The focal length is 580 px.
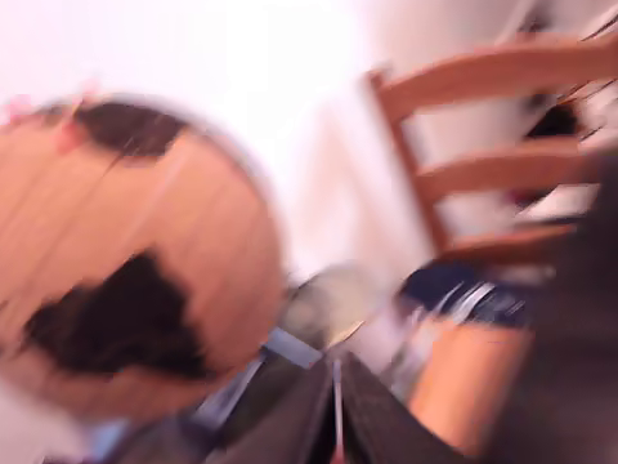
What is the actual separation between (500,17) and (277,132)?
687 millimetres

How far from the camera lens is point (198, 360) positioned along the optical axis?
405 mm

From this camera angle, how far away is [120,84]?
613 mm

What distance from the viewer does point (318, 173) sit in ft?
2.770

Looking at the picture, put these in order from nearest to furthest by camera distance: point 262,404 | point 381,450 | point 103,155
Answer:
point 381,450 < point 103,155 < point 262,404

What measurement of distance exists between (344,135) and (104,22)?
39.0 centimetres

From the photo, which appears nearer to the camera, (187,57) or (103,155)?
(103,155)

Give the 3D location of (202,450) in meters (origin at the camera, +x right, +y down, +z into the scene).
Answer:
(-0.096, 0.198, 0.529)

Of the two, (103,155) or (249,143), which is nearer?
(103,155)

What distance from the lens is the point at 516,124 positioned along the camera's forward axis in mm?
1274

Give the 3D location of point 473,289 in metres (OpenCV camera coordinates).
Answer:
(0.212, 0.074, 0.751)

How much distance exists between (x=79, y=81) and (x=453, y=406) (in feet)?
1.601

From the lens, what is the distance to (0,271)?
34.3cm

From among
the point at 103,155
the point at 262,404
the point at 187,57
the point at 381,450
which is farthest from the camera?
the point at 187,57

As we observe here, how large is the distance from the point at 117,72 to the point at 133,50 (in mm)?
31

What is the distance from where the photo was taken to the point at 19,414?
56.2cm

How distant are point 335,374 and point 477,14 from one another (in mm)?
1166

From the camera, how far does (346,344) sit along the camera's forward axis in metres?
0.551

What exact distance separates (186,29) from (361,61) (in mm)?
321

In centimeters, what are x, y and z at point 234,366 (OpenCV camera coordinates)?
(-5.6, 10.2, 44.2)

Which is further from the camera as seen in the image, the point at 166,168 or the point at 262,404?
the point at 262,404

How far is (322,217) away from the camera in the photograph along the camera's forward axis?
856 mm

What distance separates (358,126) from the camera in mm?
903
